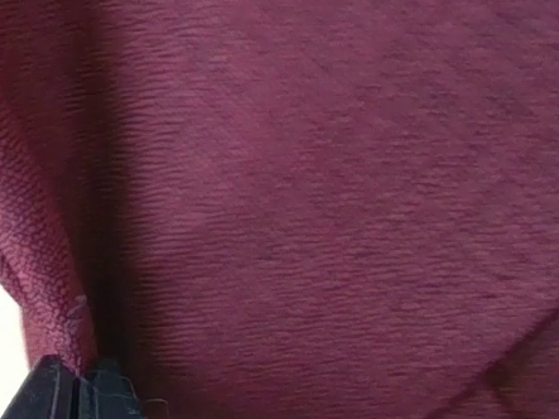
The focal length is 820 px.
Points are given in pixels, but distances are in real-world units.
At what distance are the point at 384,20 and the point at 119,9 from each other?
47 millimetres

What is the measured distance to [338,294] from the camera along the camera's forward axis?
13.4 cm

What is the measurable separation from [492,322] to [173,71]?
6.4 centimetres

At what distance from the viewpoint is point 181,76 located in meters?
0.140

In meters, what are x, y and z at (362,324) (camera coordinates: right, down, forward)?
(0.012, 0.018, 0.134)

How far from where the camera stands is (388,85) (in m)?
0.126

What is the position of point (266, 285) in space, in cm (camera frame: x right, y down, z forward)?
(-0.3, 1.3, 13.9)

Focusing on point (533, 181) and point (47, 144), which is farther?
point (47, 144)

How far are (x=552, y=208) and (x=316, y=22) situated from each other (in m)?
0.042

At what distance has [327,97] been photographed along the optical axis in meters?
0.130

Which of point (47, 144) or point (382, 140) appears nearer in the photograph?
point (382, 140)

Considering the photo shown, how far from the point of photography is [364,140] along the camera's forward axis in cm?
12.9

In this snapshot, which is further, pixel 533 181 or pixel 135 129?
pixel 135 129

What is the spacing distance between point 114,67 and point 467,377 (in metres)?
0.078

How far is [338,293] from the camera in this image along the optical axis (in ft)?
0.441

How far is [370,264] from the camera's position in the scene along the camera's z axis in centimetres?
13.2

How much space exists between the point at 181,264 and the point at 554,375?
6.0 centimetres

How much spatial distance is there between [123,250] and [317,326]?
0.040 meters

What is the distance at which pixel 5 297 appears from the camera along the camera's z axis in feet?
0.584

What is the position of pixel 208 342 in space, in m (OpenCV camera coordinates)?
(-0.013, 0.024, 0.146)

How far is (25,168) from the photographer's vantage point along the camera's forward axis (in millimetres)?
145
